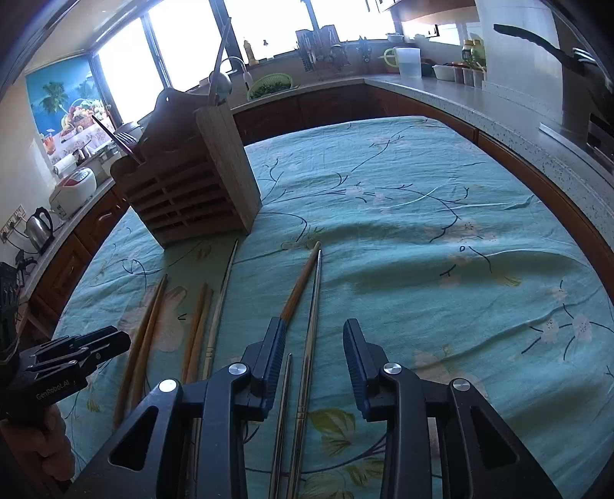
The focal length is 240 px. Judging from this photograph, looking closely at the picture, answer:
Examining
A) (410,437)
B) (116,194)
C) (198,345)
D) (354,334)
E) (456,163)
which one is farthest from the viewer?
(116,194)

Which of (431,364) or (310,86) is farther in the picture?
(310,86)

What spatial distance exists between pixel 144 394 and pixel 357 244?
0.734ft

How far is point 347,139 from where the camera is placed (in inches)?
14.61

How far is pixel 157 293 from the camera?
0.697ft

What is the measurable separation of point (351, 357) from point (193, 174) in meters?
0.205

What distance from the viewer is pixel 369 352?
89 millimetres

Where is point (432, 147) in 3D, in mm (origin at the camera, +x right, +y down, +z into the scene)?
(185, -178, 298)

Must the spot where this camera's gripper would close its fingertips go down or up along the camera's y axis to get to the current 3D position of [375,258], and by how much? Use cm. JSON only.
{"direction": "up", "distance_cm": 4.0}

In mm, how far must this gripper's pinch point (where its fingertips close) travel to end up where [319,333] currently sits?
22

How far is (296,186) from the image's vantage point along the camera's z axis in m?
0.290

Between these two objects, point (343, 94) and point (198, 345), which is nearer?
point (198, 345)

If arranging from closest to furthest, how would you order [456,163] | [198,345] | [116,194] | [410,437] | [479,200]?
[410,437] < [198,345] < [479,200] < [456,163] < [116,194]

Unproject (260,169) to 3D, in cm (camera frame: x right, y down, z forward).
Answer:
(-8.4, -15.3, 36.0)

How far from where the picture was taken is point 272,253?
0.698 ft

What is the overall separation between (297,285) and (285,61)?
173.1 cm

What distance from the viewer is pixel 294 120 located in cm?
109.7

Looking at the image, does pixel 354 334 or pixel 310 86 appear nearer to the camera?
pixel 354 334

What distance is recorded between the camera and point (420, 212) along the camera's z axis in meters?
0.203

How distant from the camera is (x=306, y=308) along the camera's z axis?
0.540 ft

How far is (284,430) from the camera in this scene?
0.109m

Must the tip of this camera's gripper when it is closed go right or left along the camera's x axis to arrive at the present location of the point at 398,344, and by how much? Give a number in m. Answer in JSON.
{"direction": "right", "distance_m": 0.051}

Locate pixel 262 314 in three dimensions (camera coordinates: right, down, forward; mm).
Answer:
(-37, 38, 169)

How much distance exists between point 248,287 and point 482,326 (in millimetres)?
179

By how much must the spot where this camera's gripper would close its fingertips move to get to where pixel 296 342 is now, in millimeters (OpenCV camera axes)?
(-11, 15, 19)

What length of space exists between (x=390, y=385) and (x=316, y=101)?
1293 mm

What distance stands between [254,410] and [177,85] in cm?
234.0
